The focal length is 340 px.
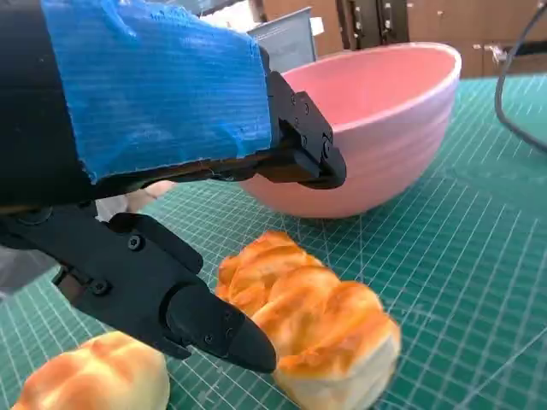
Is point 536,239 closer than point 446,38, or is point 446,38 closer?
point 536,239

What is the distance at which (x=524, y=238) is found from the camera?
20.5cm

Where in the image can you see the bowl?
[377,128]

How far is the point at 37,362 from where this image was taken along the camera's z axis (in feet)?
0.79

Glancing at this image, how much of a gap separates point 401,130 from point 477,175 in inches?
4.81

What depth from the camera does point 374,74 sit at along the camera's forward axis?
0.32 metres

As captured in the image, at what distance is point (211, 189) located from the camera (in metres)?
0.40

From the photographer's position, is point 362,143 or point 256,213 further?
point 256,213

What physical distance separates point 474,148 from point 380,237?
147mm

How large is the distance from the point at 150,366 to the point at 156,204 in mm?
264

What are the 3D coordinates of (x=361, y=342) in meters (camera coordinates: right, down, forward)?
(0.037, 0.055, 0.137)

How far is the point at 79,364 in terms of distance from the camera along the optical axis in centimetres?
16.8

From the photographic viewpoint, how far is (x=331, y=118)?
1.171ft

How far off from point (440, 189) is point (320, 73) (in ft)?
0.56

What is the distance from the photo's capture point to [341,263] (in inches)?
9.25

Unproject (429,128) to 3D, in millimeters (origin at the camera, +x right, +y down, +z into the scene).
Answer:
(98, -49, 208)

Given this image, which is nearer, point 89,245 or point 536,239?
point 89,245

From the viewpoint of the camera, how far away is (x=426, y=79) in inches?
10.68
